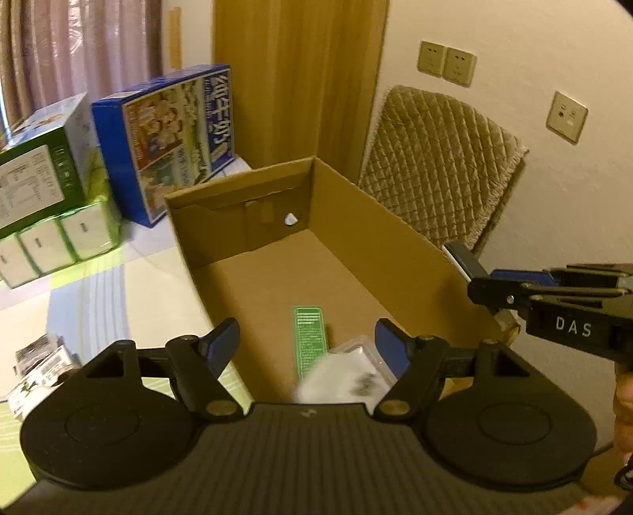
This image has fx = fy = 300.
- the striped table seen at <99, 285> ↔ point <62, 216> distance: 0.124 m
- 3D dist point <258, 239> to point <262, 383>: 0.214 m
- farther from viewpoint point <558, 186> vs the striped table seen at <99, 285>: point <558, 186>
- distance from camera to point <258, 198>: 0.389 m
- point <258, 239> camera range: 0.436 m
- camera depth of point <463, 182>: 0.621 m
- camera range to point <262, 383>: 0.297 m
- depth at point <62, 216>: 0.329 m
